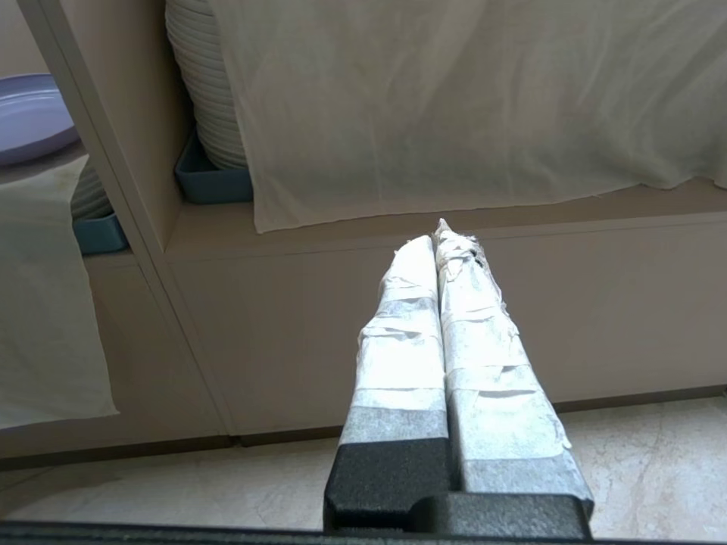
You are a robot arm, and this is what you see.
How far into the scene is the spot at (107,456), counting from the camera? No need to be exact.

~0.76 meters.

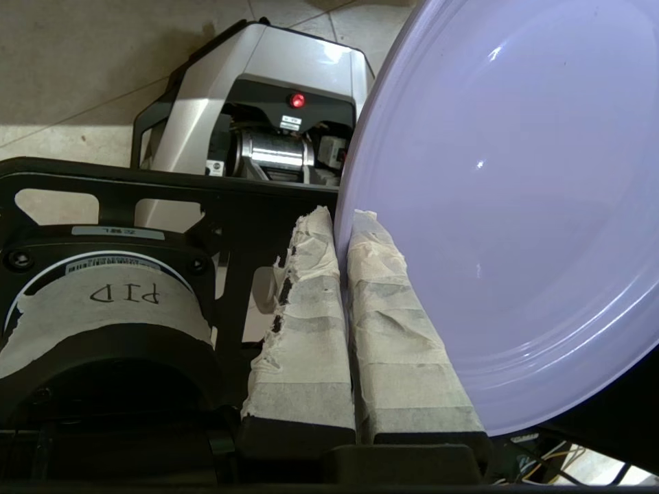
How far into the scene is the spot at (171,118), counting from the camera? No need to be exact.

~0.77 meters.

